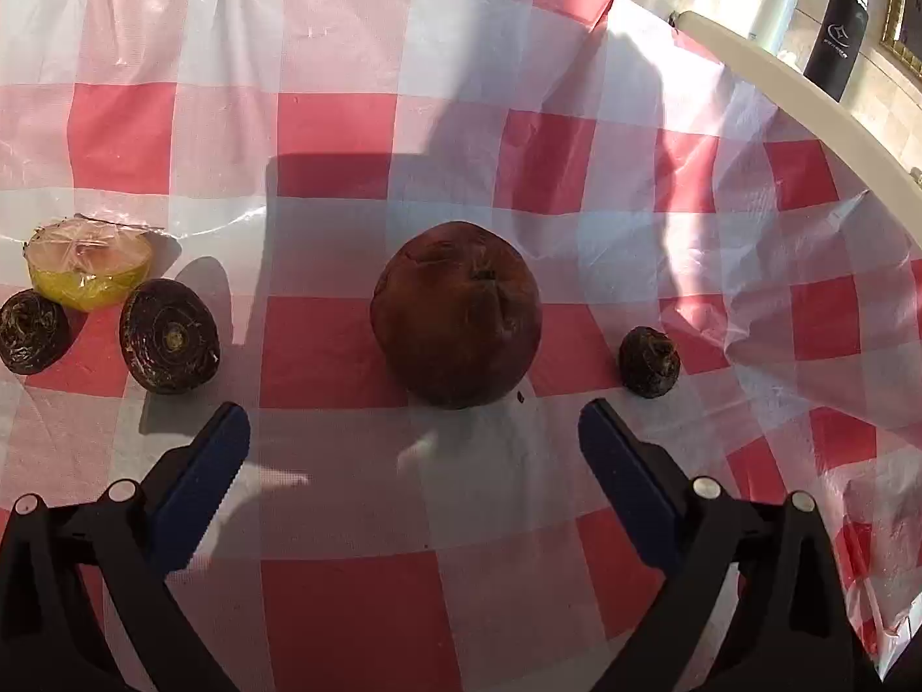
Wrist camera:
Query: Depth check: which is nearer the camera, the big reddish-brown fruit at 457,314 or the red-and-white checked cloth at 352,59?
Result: the big reddish-brown fruit
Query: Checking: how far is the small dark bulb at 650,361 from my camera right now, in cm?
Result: 17.0 cm
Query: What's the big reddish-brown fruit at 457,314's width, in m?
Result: 0.059 m
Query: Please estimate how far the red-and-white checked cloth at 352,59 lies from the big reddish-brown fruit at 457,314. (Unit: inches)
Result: 4.7 in
